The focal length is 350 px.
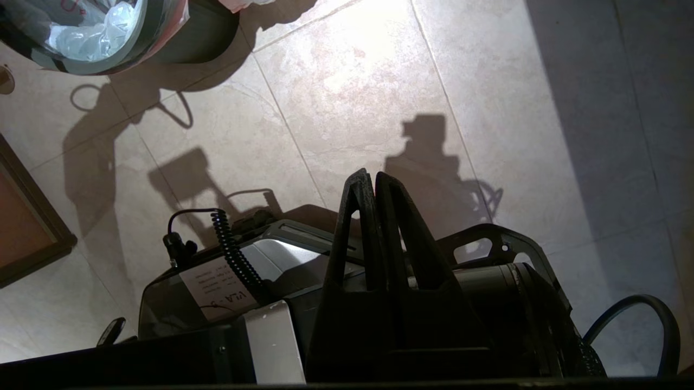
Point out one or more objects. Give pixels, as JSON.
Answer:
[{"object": "coiled black cord", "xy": [232, 254]}]

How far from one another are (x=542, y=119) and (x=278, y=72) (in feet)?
1.663

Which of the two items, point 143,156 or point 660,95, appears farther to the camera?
point 143,156

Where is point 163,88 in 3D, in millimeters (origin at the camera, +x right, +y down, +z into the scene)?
(-377, -221, 712)

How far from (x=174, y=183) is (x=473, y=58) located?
66.3 cm

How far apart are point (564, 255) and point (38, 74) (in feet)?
3.812

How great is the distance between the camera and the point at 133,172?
0.775m

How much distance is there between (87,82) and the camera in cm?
72.6

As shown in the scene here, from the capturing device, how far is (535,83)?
0.635m

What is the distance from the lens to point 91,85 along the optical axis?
0.728 meters

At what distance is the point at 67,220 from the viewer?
0.829 m

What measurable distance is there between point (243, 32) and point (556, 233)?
2.406 ft

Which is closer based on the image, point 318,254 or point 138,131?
point 318,254

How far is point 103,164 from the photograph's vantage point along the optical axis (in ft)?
2.546

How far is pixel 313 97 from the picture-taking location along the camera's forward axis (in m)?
0.686

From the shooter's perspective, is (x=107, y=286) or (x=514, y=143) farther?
(x=107, y=286)

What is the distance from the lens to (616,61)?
2.008 ft

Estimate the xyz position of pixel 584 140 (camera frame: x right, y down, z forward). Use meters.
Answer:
(0.444, -0.105, 0.654)
